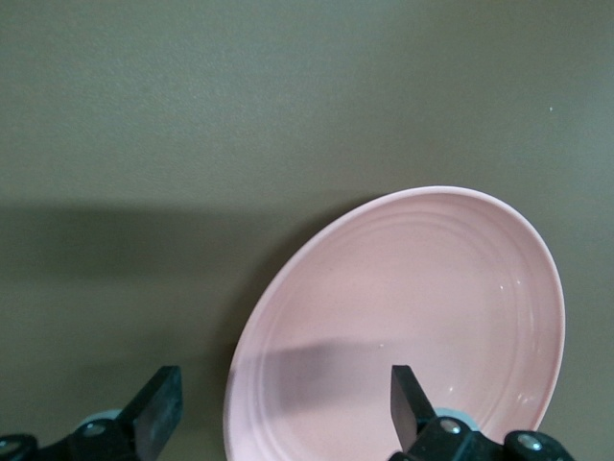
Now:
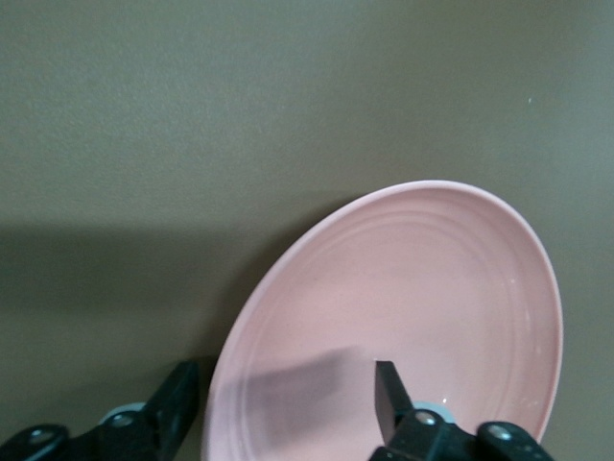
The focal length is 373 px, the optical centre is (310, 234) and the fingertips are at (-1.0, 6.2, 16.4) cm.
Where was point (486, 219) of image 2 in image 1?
[497, 224]
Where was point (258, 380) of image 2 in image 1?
[275, 354]
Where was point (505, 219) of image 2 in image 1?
[515, 226]
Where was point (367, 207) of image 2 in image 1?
[383, 208]
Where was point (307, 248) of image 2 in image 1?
[324, 242]
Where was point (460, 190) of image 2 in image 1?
[472, 197]
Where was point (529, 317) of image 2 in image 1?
[532, 318]
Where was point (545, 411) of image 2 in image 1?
[542, 407]
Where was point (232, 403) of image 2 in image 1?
[251, 373]
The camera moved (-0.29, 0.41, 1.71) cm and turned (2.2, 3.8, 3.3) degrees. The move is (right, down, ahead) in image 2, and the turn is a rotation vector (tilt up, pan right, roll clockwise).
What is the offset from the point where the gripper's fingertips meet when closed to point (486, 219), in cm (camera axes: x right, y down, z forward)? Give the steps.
Same point in image 1: (497, 224)
Lens distortion: small
Without the rotation = (497, 224) rotated by (-2.2, -3.8, -3.3) degrees = (466, 229)
Disparity in x = 466 - 486 = -20 px
Pixels from centre = 466 - 310 = 156 px
Depth = (focal length * move right - pixels from centre * move ahead) / disparity = (373 * (-0.29) - 156 * 1.71) / (-20) = (-108.17 - 266.76) / (-20) = -374.93 / (-20) = 18.7 cm
Right of the camera = (x - centre x) * depth / focal length = (486 - 310) * 18.7 / 373 = 8.8 cm
Down from the camera = (y - centre y) * depth / focal length = (219 - 234) * 18.7 / 373 = -0.8 cm
Offset = (right, down, depth) - fingertips = (8.8, -0.8, 18.7) - (-1.0, 6.2, 16.4) = (9.8, -7.0, 2.3) cm
Between the fingers? no
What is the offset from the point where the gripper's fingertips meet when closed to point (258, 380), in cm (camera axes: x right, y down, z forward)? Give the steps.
Same point in image 1: (275, 354)
Lens distortion: small
Without the rotation = (275, 354) rotated by (-2.2, -3.8, -3.3) degrees = (257, 374)
Disparity in y = 374 - 380 = -6 px, too small to triangulate
Depth by eye ~ 15.9 cm
Right of the camera = (x - centre x) * depth / focal length = (258 - 310) * 15.9 / 373 = -2.2 cm
Down from the camera = (y - centre y) * depth / focal length = (380 - 234) * 15.9 / 373 = 6.2 cm
Offset = (right, down, depth) - fingertips = (-2.2, 6.2, 15.9) - (-1.0, 6.2, 16.4) = (-1.2, 0.0, -0.5) cm
Between the fingers? yes
